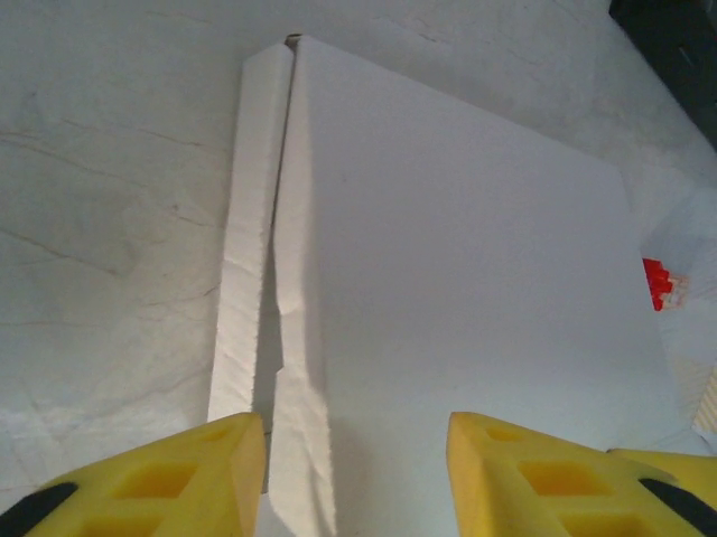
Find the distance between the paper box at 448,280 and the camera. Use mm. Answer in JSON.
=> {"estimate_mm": 146}
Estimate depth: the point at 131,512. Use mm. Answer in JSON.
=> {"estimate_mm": 58}
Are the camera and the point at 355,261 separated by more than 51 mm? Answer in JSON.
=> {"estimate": true}
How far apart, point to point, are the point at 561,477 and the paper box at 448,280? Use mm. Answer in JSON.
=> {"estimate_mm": 81}
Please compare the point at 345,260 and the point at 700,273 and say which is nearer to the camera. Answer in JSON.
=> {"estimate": "point at 345,260"}
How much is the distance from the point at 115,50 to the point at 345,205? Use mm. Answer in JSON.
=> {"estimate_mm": 73}
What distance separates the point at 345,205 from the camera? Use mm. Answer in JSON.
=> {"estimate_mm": 124}
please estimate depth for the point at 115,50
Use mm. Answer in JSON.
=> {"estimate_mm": 115}
